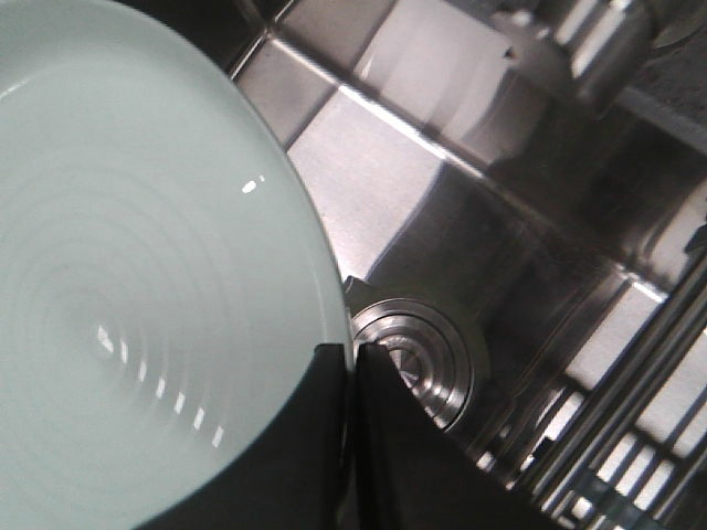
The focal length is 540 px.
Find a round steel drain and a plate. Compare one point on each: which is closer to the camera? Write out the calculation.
Round steel drain: at (425, 347), depth ≈ 44.0 cm
Plate: at (170, 286), depth ≈ 14.5 cm
Depths: 14.5 < 44.0
Answer: plate
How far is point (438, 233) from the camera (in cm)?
45.3
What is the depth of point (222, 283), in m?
0.141
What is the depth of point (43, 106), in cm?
15.5
